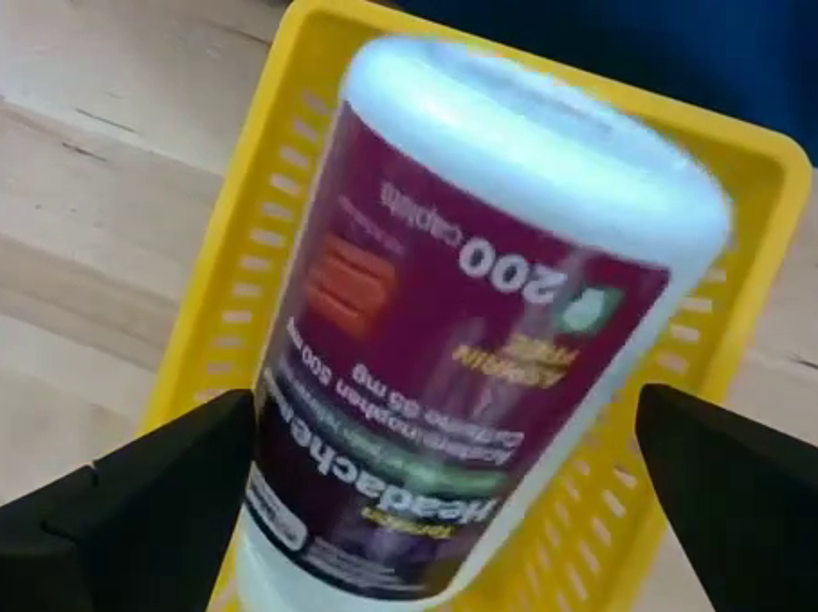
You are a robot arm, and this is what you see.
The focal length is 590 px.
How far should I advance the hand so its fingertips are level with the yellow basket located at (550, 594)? 2.4 cm
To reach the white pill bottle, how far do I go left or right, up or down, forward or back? right by 0.3 cm; up by 4.0 cm; back by 2.2 cm
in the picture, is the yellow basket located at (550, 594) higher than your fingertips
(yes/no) no
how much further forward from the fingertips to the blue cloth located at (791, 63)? 5.1 cm
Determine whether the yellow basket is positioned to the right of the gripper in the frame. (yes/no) yes
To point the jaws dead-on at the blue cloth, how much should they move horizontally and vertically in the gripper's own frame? right by 7.9 cm; up by 6.4 cm
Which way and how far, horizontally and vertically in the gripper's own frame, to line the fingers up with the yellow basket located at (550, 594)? right by 2.8 cm; down by 6.8 cm
